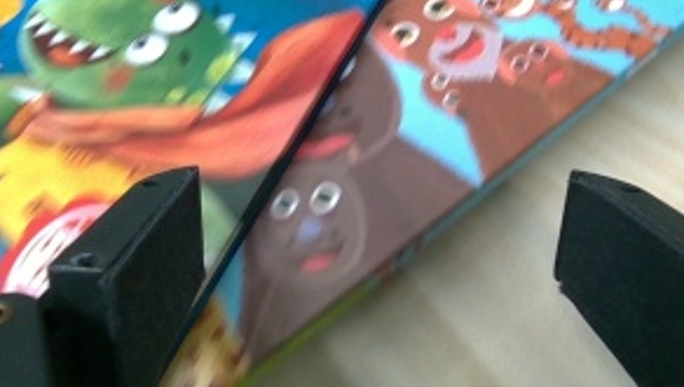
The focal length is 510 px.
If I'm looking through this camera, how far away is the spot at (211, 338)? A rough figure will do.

About 11 cm.

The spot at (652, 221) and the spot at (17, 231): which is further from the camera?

The spot at (17, 231).

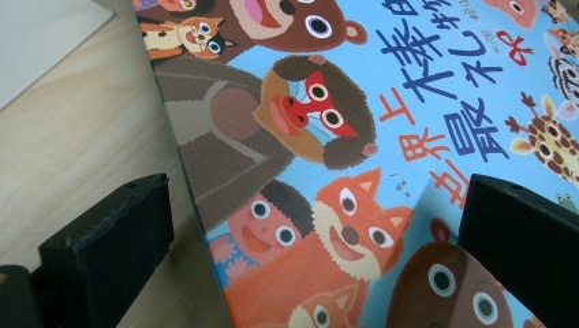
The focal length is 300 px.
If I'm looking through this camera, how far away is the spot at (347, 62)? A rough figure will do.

About 12 cm.

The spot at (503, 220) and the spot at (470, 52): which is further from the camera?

The spot at (470, 52).

